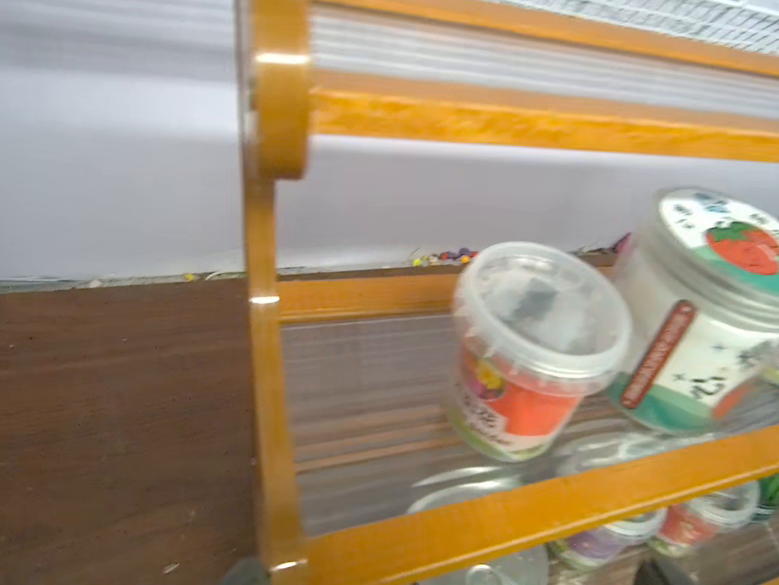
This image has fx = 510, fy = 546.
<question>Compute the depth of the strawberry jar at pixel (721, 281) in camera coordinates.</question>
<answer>201mm.</answer>
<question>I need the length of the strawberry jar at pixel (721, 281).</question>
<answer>112mm.</answer>
